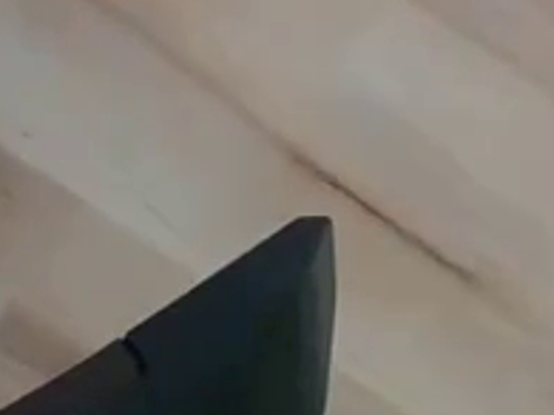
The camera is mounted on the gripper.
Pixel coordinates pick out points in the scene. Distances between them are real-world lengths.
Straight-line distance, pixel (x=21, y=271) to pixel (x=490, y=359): 12 centimetres.
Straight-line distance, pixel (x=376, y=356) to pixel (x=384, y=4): 9 centimetres.
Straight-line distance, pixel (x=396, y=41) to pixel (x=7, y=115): 10 centimetres.
